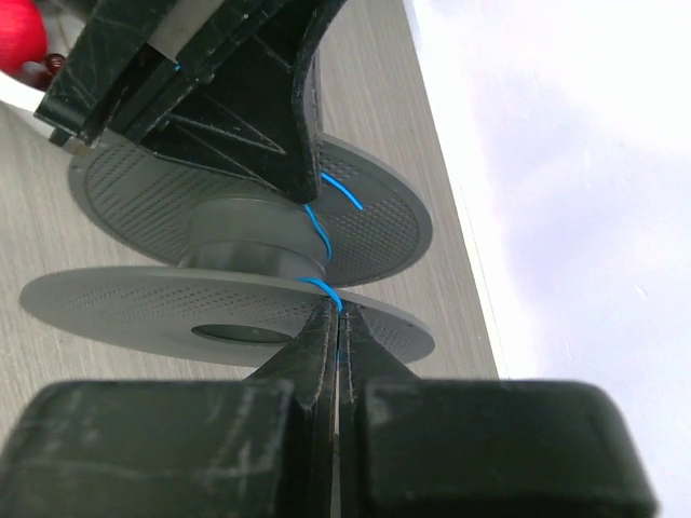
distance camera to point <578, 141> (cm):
52.1
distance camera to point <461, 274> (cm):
64.7
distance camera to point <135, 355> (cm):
42.4
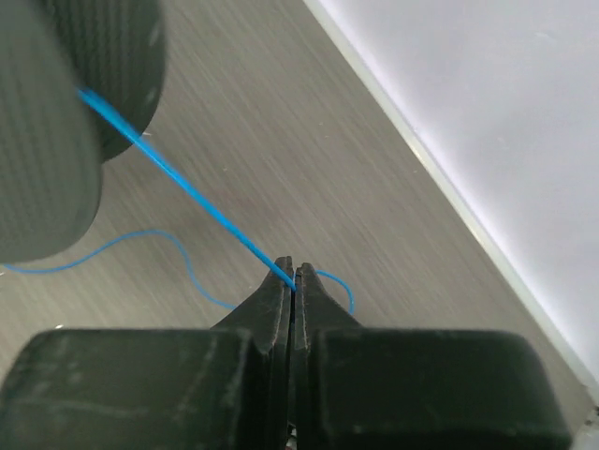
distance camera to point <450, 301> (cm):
51.5
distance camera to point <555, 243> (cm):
49.7
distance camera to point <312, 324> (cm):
8.3
